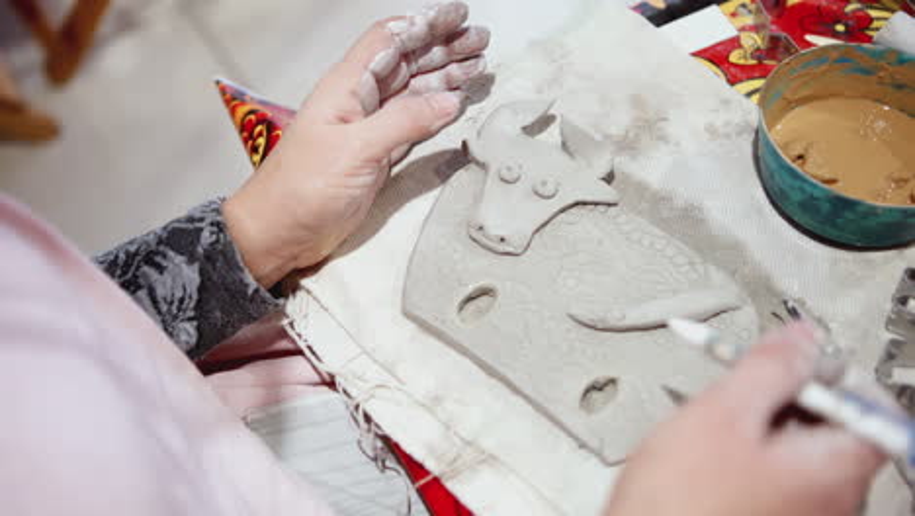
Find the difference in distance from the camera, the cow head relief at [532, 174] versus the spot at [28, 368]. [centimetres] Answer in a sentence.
The distance from the camera to the cow head relief at [532, 174] exceeds that to the spot at [28, 368] by 12.6 cm.
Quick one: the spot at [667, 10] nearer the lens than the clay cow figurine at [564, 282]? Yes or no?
no
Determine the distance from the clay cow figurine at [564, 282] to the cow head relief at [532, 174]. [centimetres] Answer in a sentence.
From the clay cow figurine at [564, 282] to the cow head relief at [532, 174] it is 6.4 cm.
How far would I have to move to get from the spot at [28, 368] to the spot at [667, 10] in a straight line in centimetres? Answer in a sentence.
The spot at [667, 10] lies at a distance from the spot at [28, 368] of about 45.1 cm.
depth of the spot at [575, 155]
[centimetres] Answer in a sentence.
From the viewpoint of this photo, the spot at [575, 155] is 56.1 cm away.
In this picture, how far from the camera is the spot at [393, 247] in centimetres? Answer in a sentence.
The distance between the lens and the spot at [393, 247] is 56.1 cm.
